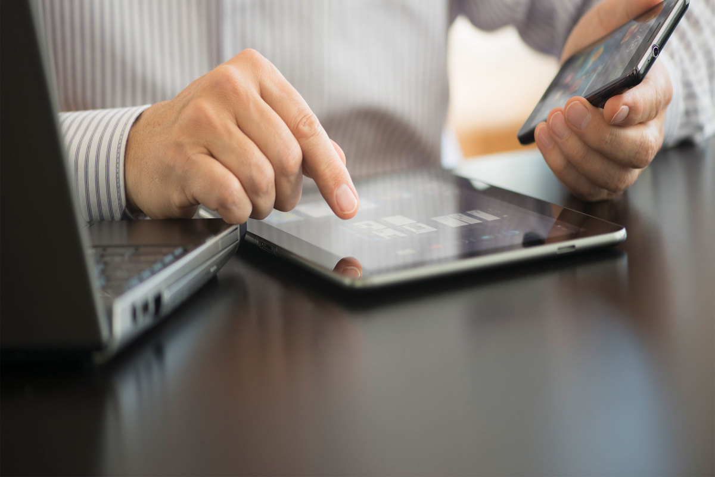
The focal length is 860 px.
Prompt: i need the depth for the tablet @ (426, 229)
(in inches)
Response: Around 22.7 in

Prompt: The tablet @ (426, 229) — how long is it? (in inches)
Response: Around 9.8 in

